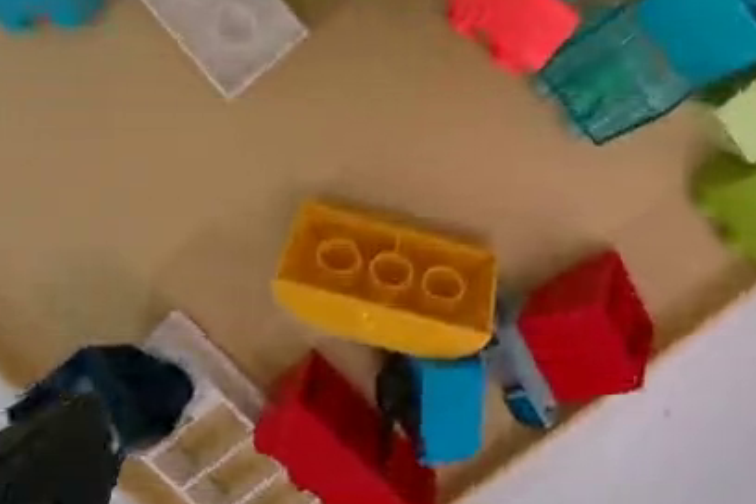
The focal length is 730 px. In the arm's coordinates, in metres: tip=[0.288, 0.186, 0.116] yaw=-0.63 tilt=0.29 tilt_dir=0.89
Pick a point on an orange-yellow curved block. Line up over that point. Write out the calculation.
Orange-yellow curved block: at (388, 278)
Spot straight below the gripper: (455, 199)
Gap right in the picture ≈ -0.020 m
Gap up in the picture ≈ -0.021 m
Picture right, in the arm's axes = (cos(yaw), sin(yaw)) = (cos(-0.63), sin(-0.63)) = (0.808, -0.589)
Picture up, in the arm's axes = (-sin(yaw), cos(yaw)) = (0.589, 0.808)
Move = gap right × picture right + gap up × picture up = -0.020 × (0.808, -0.589) + (-0.021) × (0.589, 0.808) = (-0.029, -0.005) m
Goal = tip + move = (0.288, 0.186) + (-0.029, -0.005) = (0.259, 0.181) m
Distance to move = √((-0.029)² + (-0.005)²) = 0.029 m
Lined up before moving (within 0.02 m)? 0.029 ≥ 0.02, so no
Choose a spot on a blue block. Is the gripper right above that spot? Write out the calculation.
Blue block: at (451, 410)
Spot straight below the gripper: (455, 199)
Gap right in the picture ≈ -0.002 m
Gap up in the picture ≈ -0.058 m
Picture right, in the arm's axes = (cos(yaw), sin(yaw)) = (cos(-0.63), sin(-0.63)) = (0.808, -0.589)
Picture up, in the arm's axes = (-sin(yaw), cos(yaw)) = (0.589, 0.808)
Move = gap right × picture right + gap up × picture up = -0.002 × (0.808, -0.589) + (-0.058) × (0.589, 0.808) = (-0.036, -0.046) m
Goal = tip + move = (0.288, 0.186) + (-0.036, -0.046) = (0.252, 0.140) m
Distance to move = √((-0.036)² + (-0.046)²) = 0.058 m
Lined up (within 0.02 m)? 0.058 ≥ 0.02, so no
